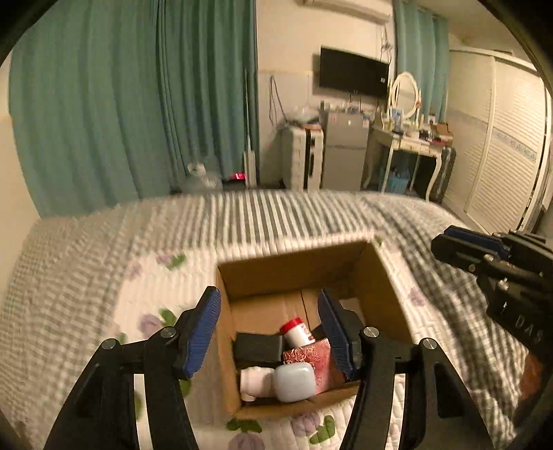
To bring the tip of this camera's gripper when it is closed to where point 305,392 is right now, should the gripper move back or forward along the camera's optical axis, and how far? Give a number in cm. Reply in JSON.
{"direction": "forward", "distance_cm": 5.8}

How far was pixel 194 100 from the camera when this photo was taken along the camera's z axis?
159.8 cm

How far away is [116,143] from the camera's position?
94.8cm

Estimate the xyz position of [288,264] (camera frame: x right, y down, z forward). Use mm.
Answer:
(26, 36, 282)

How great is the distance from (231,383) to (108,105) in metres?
1.410

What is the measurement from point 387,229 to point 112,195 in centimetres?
130.9

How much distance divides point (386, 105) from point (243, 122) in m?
1.417

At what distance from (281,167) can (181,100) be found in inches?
47.02

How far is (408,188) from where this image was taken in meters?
2.068

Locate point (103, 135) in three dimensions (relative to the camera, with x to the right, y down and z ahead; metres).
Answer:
(-0.909, -0.559, 0.810)

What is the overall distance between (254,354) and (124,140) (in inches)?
56.24

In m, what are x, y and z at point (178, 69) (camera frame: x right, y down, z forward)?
(-0.817, -1.524, 1.366)

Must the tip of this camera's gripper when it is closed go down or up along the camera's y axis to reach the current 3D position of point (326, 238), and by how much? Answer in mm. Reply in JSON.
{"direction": "up", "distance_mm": 32}

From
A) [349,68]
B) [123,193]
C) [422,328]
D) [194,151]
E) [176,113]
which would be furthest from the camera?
[194,151]

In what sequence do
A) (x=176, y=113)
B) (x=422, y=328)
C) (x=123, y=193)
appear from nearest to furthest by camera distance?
(x=422, y=328) < (x=123, y=193) < (x=176, y=113)

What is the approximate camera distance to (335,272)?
320 mm

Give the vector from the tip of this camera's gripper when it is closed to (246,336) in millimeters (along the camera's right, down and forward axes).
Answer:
(-27, 92, 121)

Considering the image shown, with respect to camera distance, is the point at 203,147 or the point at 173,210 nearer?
the point at 173,210

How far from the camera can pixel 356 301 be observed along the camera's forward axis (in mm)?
303

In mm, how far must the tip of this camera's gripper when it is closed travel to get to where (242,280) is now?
164

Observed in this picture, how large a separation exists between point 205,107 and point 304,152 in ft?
3.334

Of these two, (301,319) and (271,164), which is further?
(271,164)

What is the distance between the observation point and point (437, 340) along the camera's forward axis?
0.235 meters

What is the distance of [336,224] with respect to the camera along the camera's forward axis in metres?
0.442

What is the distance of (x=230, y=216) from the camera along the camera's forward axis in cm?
46.4

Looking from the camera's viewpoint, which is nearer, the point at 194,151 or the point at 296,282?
the point at 296,282

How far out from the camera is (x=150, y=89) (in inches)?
49.86
